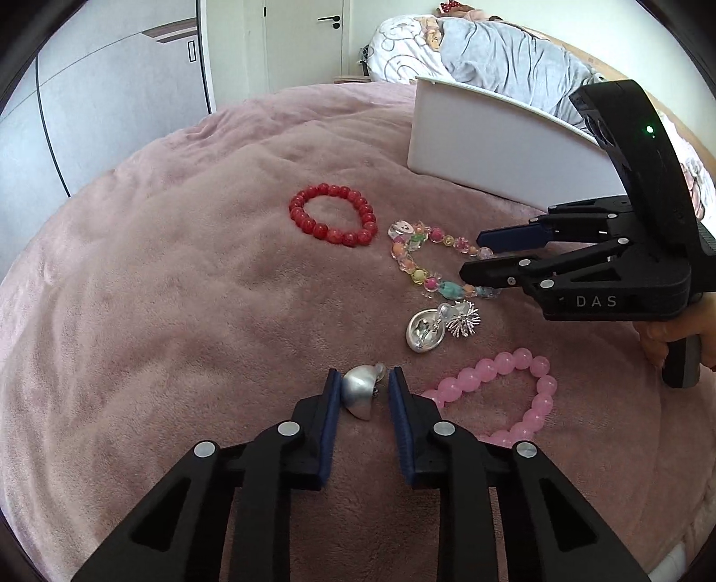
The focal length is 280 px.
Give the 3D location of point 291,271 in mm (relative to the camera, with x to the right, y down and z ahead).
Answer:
(-38, -21, 149)

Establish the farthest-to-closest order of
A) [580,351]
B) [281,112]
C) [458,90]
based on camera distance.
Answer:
[281,112]
[458,90]
[580,351]

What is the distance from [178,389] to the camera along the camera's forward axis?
9.3cm

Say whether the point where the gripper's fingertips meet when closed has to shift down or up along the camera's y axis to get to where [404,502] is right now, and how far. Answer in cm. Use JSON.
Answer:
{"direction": "down", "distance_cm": 3.8}

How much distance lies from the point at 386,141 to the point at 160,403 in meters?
0.327

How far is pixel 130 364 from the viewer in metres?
0.093

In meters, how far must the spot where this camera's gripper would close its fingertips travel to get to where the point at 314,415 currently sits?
0.042

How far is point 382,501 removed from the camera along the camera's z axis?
0.084 metres

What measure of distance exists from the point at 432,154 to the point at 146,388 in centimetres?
27.5

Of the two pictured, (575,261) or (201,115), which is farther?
(201,115)

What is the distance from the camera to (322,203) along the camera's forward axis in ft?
0.631

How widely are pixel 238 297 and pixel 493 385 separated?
13.7 centimetres

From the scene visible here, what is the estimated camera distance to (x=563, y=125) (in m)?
0.146

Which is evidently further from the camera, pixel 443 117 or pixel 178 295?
pixel 443 117

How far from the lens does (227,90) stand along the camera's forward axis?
151.3 centimetres

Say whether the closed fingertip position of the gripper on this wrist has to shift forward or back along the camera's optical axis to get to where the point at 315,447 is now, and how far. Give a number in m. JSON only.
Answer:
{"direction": "back", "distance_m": 0.055}

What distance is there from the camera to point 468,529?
0.041 m

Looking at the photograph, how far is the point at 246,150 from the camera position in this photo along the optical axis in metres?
0.246

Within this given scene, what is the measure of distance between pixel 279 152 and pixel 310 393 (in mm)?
242

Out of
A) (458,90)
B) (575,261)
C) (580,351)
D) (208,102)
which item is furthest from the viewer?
(208,102)

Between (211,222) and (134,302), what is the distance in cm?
8.1

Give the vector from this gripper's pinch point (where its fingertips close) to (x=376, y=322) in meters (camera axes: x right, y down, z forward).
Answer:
(0.008, -0.028, 0.008)

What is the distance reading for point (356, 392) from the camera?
113 millimetres

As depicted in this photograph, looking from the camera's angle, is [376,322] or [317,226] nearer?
[376,322]

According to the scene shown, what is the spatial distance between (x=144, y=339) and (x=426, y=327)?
0.142m

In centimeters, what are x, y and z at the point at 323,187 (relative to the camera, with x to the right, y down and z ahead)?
(-2.9, -9.5, 20.1)

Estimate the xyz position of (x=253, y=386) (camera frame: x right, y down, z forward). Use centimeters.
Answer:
(-4.5, 3.2, 10.6)
